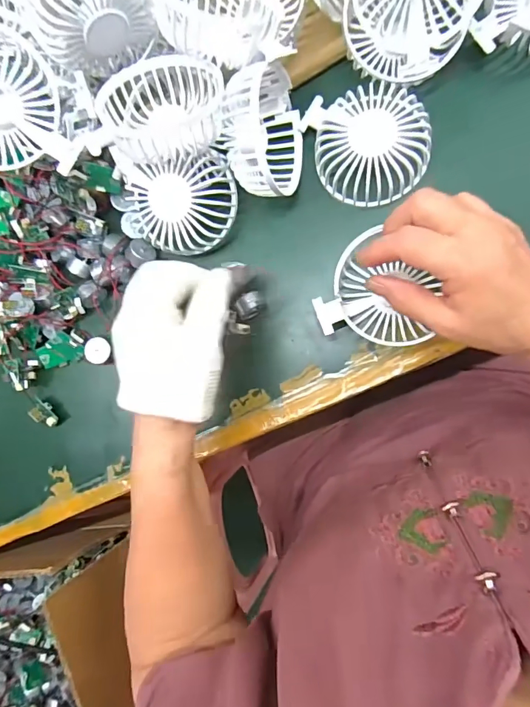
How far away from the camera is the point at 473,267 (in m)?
0.225

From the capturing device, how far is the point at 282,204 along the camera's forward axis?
36.5cm

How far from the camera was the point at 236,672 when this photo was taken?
0.241 meters

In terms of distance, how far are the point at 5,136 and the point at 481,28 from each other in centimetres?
35.7

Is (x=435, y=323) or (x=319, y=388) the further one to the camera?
(x=319, y=388)

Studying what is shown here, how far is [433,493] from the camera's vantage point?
0.876 feet

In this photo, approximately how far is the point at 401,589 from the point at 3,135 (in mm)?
396

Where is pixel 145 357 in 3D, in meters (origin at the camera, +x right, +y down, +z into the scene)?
(-0.071, 0.002, 0.259)

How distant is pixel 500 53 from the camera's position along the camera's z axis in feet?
1.088

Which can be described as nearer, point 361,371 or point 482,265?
point 482,265

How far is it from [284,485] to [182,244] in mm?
273

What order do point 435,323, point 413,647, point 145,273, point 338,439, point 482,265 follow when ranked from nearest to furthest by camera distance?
1. point 413,647
2. point 482,265
3. point 435,323
4. point 145,273
5. point 338,439

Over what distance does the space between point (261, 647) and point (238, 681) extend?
23 millimetres

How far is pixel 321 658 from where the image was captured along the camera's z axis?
21.4 centimetres

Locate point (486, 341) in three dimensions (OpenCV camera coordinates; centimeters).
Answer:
(12.3, -0.7, 24.0)

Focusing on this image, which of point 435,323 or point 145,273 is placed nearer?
point 435,323

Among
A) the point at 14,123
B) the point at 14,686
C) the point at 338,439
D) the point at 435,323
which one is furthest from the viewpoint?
the point at 14,686

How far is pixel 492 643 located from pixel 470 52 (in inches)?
15.32

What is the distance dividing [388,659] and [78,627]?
315 millimetres

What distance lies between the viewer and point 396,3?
1.042 ft

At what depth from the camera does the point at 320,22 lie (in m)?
0.346

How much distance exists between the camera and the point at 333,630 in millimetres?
224

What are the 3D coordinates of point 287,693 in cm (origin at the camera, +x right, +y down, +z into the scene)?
(1.1, 16.3, 20.8)
